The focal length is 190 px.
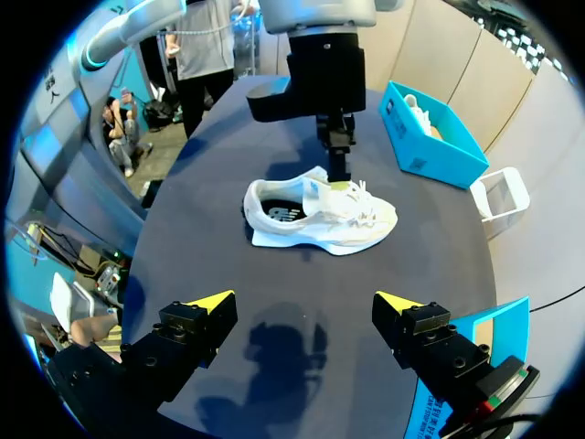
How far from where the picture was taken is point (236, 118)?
534mm

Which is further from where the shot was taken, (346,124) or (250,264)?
(250,264)

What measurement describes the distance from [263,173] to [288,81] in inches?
11.42

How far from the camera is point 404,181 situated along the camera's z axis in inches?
18.36

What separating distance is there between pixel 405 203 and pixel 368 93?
2.060 feet

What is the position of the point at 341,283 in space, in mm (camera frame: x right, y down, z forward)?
(65, 108, 335)

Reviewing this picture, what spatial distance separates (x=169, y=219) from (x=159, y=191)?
0.104 m

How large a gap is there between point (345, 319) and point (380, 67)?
7.553ft

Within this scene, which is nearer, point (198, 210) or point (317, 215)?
point (317, 215)

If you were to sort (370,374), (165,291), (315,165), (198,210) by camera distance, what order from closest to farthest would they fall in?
(370,374) < (165,291) < (198,210) < (315,165)

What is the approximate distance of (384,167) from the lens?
480mm

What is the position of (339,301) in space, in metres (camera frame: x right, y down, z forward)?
(0.060, 0.136, 0.320)

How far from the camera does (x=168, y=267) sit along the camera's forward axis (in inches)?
12.29

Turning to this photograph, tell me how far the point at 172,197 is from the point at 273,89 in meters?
0.383

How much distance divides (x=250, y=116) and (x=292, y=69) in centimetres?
50.6

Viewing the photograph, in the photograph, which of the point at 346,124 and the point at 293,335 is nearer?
the point at 346,124

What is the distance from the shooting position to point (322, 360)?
0.269m

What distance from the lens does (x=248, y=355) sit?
0.263m

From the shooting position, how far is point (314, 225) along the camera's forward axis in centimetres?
28.8

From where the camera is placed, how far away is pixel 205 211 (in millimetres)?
376

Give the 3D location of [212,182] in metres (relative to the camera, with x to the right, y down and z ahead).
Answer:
(-0.221, -0.100, 0.411)

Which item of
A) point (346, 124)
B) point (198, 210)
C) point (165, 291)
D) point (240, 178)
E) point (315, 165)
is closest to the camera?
point (346, 124)

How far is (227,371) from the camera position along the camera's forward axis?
0.242 meters
